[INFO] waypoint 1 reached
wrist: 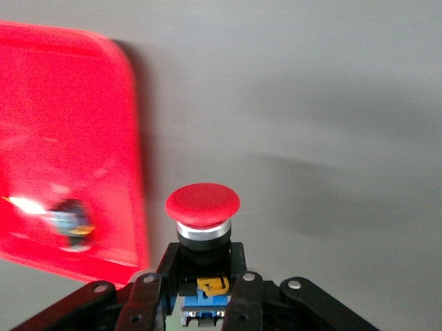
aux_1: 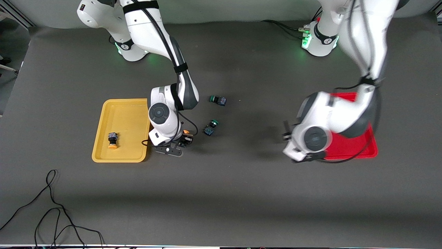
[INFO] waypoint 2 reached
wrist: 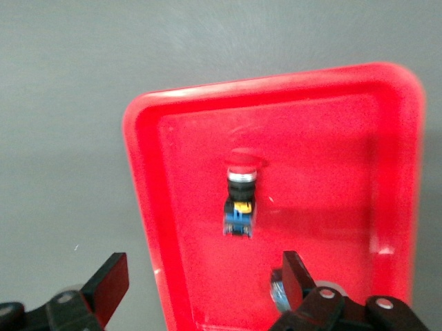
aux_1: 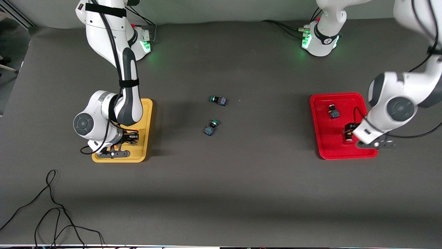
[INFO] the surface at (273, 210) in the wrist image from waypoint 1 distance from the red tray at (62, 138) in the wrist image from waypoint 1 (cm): 25.6
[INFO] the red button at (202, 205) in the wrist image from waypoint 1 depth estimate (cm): 12.8
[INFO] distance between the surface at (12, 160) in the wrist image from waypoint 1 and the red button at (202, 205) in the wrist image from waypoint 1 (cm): 34.7
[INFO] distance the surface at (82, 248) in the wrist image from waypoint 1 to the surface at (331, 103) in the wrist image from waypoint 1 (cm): 35.9
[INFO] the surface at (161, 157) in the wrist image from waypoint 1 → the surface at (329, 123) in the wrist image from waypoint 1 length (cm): 17.3
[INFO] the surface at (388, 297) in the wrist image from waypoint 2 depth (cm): 9.8
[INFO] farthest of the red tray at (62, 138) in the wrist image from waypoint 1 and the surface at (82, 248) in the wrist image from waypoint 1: surface at (82, 248) in the wrist image from waypoint 1
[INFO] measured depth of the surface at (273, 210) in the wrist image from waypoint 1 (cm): 29.1
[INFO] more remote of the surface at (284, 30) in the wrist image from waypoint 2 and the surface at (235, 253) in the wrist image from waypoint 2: surface at (235, 253) in the wrist image from waypoint 2
